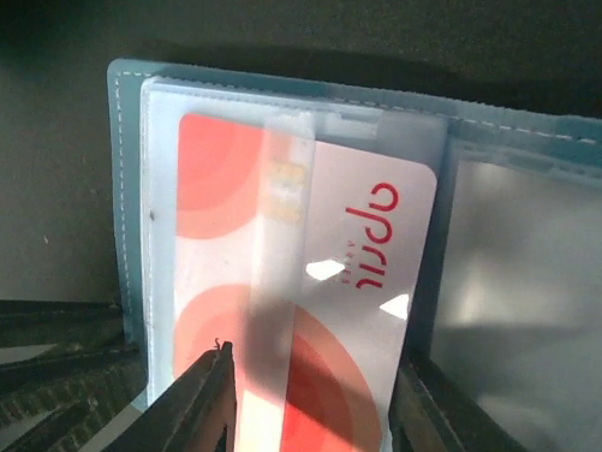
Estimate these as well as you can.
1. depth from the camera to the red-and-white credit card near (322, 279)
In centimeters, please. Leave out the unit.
8.7
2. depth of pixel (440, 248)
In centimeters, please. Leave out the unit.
8.0
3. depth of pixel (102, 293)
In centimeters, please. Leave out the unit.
15.0
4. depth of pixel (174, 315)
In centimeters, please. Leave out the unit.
11.3
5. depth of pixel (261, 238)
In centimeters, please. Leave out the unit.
9.3
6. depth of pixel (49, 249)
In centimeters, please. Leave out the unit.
16.0
